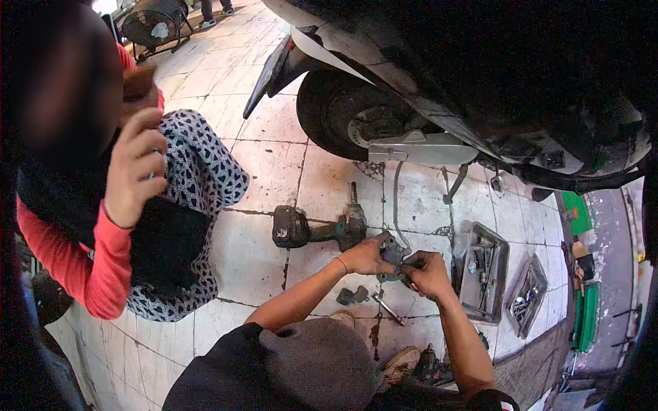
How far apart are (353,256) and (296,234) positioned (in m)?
0.224

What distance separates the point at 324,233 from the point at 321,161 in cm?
29.3

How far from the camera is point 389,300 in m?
0.628

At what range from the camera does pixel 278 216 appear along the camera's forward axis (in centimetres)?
59.6

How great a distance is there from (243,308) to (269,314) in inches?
11.59

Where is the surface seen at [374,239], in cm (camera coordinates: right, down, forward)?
(8.1, 5.7, 46.0)

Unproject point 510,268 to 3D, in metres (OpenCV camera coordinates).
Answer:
(0.787, 0.251, 0.694)

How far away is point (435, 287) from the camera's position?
0.353m

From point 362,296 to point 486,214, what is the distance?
69.1 centimetres

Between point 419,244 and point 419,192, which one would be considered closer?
point 419,244

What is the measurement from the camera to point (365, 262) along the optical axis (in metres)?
0.419

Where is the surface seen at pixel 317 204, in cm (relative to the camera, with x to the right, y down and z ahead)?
(-6.6, -3.2, 70.2)

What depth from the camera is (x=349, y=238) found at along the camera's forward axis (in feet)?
2.031

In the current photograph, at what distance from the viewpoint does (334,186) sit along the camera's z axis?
735 mm

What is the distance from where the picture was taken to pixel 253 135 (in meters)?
0.759

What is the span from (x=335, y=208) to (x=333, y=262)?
0.332m

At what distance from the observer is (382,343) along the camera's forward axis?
563 mm

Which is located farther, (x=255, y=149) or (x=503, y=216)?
(x=503, y=216)

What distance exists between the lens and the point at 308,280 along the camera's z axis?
0.374 metres

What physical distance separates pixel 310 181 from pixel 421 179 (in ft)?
1.462

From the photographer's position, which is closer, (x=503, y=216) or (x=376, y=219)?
(x=376, y=219)
